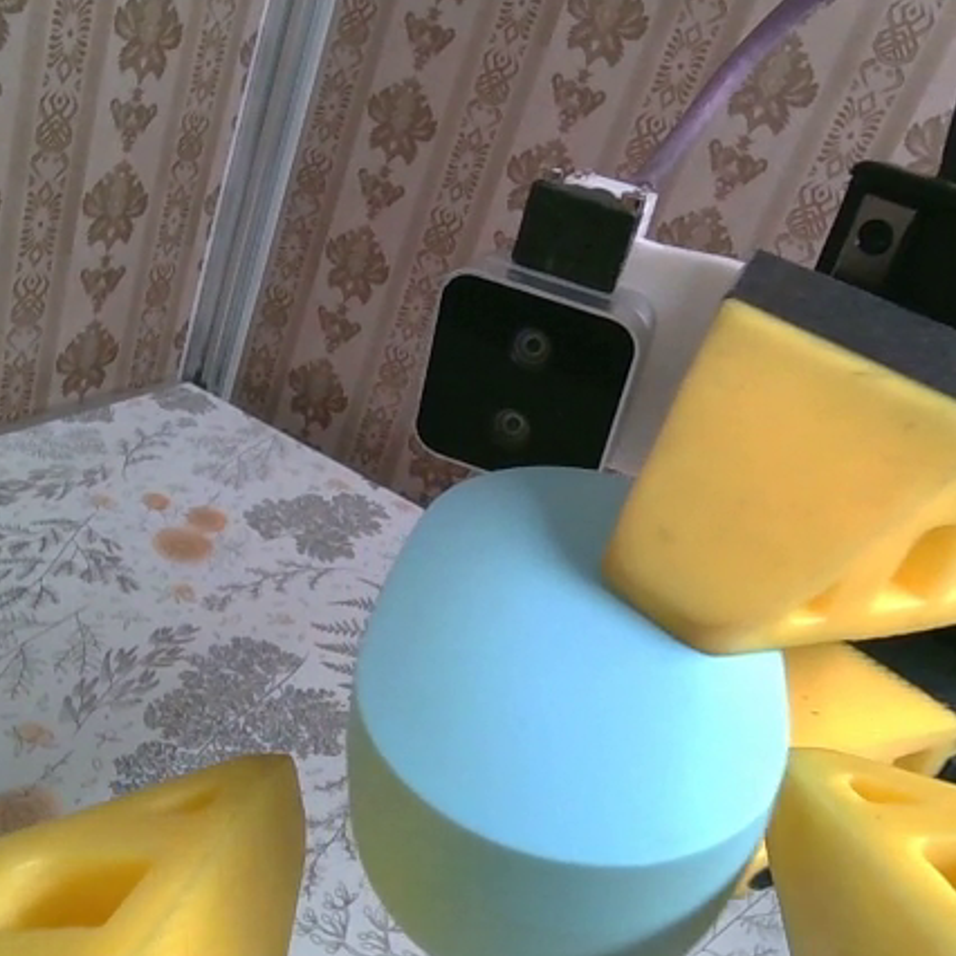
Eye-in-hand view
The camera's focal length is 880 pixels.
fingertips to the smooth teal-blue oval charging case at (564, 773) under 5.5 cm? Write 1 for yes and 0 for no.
1
